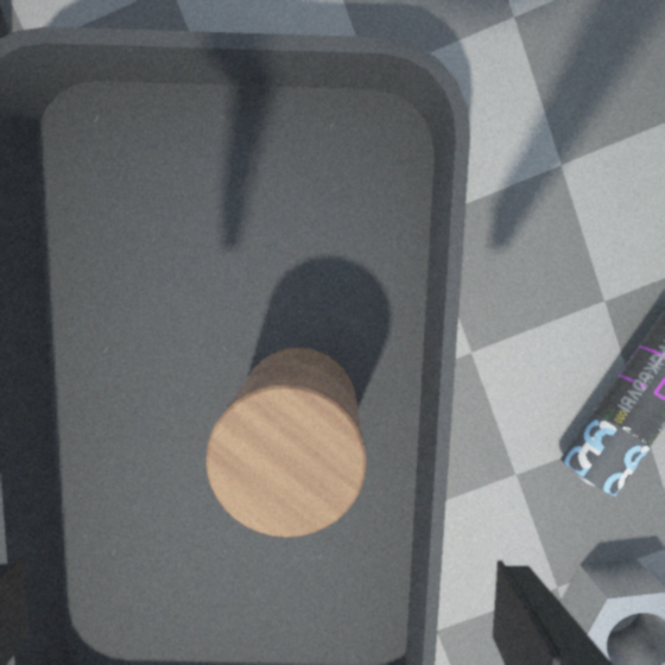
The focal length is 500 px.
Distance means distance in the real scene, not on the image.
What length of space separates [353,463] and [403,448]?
61mm

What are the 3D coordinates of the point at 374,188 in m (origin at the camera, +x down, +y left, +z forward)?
(-0.050, -0.015, 0.175)

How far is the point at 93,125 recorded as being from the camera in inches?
6.76

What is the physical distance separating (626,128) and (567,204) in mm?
32

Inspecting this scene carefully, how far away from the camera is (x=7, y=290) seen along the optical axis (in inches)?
6.27

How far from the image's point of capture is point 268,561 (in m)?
0.20

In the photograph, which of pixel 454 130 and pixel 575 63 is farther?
pixel 575 63

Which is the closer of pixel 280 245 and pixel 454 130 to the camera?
pixel 454 130

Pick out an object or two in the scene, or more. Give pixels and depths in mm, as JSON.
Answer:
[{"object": "battery", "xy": [624, 418], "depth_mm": 172}, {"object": "nut", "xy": [618, 599], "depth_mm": 180}, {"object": "cylinder", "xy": [289, 445], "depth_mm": 132}, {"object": "tray", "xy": [185, 286], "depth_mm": 180}]

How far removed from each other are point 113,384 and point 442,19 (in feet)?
0.56

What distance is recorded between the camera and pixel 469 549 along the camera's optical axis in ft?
0.65

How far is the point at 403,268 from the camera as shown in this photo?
0.588 feet

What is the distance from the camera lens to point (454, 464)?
194mm

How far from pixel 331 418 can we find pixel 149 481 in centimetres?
9.8

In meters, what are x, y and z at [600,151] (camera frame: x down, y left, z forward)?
(-0.063, -0.094, 0.176)

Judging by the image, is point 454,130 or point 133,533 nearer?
point 454,130

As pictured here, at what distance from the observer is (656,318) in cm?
18.5

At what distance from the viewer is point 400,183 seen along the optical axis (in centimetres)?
17.5
